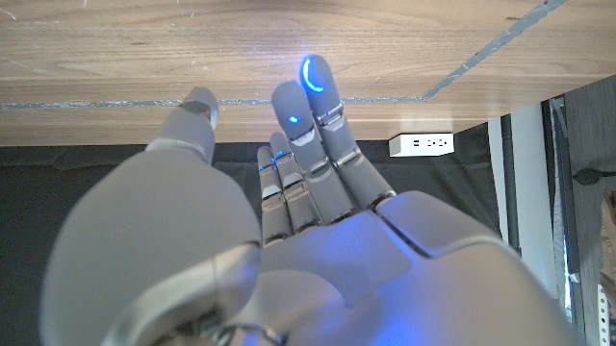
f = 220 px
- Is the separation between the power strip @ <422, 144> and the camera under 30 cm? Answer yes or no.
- no
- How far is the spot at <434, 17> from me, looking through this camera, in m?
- ~0.184 m
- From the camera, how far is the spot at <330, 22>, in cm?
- ~18.6 cm
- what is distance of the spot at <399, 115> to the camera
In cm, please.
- ~41.8 cm
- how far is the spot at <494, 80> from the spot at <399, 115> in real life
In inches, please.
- ~5.7 in
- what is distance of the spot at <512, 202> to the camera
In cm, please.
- ~51.7 cm
